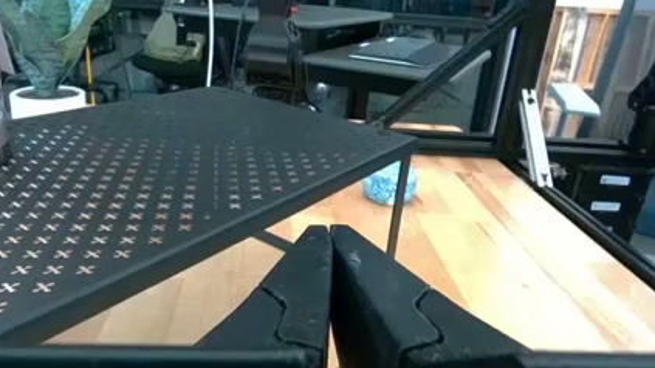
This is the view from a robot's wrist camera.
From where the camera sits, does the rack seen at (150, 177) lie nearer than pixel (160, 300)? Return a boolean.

True

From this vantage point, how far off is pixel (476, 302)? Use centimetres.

Approx. 43.4 cm

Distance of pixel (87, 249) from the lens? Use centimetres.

Approx. 19.1 cm

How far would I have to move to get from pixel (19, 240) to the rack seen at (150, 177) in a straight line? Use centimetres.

Approx. 8.3 cm

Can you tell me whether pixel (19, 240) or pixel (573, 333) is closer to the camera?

Pixel (19, 240)

